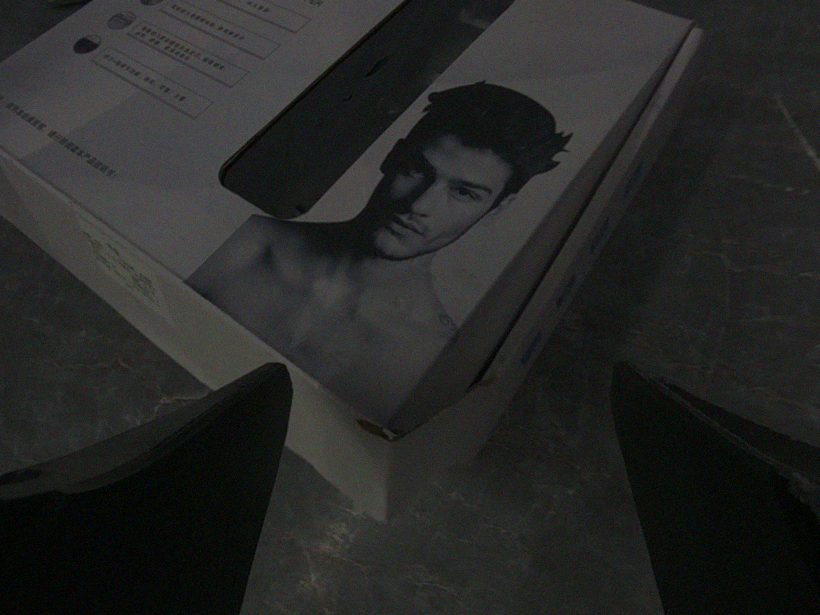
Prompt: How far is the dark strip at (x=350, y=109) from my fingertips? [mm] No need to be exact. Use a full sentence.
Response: The dark strip at (x=350, y=109) sits 124 mm from the gripper's fingertips.

